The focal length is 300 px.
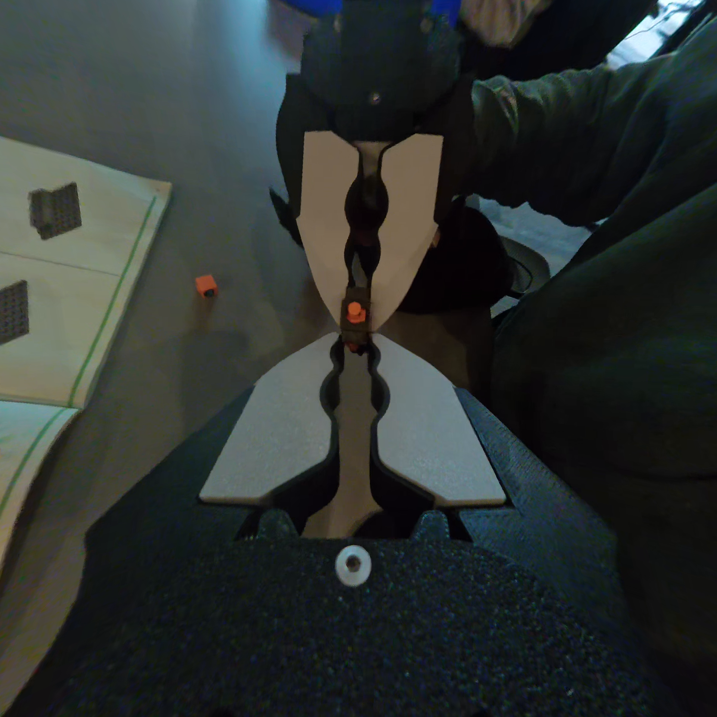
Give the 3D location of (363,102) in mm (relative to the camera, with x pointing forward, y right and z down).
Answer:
(135, 2, -115)

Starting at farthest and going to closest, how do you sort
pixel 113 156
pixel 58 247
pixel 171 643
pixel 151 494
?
pixel 113 156
pixel 58 247
pixel 151 494
pixel 171 643

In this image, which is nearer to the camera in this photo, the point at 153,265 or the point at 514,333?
the point at 153,265

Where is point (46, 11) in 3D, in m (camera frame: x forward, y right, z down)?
(0.285, -0.296, -0.329)

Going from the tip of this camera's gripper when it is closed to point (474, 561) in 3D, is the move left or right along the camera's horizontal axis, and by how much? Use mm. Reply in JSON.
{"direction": "right", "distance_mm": 21}

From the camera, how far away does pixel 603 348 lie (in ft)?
0.71

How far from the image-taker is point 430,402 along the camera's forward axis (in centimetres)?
9.0

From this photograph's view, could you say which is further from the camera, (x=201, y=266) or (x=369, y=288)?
(x=201, y=266)

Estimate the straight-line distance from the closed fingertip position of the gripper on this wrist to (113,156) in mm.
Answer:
292

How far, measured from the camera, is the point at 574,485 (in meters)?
0.21

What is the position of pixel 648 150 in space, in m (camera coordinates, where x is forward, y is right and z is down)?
(0.250, 0.241, -0.173)

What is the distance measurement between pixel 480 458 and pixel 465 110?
15.1 cm

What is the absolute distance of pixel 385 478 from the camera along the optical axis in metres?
0.07

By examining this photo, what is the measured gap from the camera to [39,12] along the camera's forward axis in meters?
0.28

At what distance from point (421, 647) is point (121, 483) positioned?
225mm

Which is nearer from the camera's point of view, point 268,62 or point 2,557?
point 2,557

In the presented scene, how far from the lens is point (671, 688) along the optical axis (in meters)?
0.17

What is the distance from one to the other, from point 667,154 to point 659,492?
0.794 ft

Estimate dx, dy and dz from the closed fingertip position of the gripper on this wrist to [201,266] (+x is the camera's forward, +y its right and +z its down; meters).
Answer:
(0.111, -0.132, -0.069)

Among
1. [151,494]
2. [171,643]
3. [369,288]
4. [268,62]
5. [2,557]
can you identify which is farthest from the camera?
[268,62]

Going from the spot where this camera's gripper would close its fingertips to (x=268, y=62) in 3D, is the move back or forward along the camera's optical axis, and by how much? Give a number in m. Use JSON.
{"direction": "forward", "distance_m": 0.217}

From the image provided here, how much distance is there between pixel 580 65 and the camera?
0.70 metres

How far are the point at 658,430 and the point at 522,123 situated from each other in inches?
10.46

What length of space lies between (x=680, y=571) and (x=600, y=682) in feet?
0.67

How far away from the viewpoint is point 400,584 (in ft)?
0.15

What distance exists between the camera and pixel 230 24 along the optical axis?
1.183 ft

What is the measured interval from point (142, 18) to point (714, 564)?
64.5 cm
